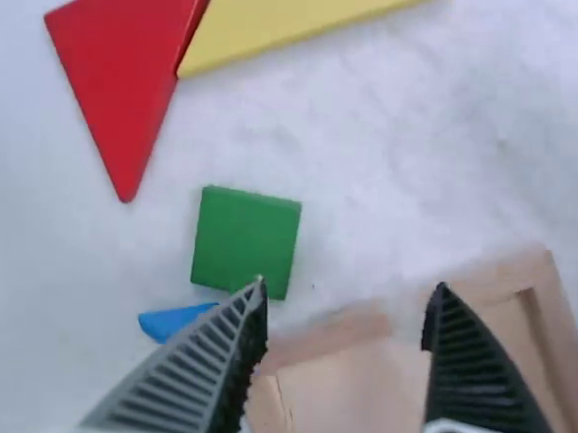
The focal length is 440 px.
Query: From this vantage point, how far off is the spot at pixel (524, 222)?
Result: About 16.0 centimeters.
Query: How far from the camera would you say the spot at pixel (138, 151) is?
Result: About 16.1 centimeters.
Query: Checking: how far is the spot at pixel (102, 180) from my camera right now?
Result: About 17.1 centimeters.
Query: Please compute the straight-line distance between the spot at pixel (452, 7) and the spot at pixel (136, 39).
Result: About 11.0 centimeters.
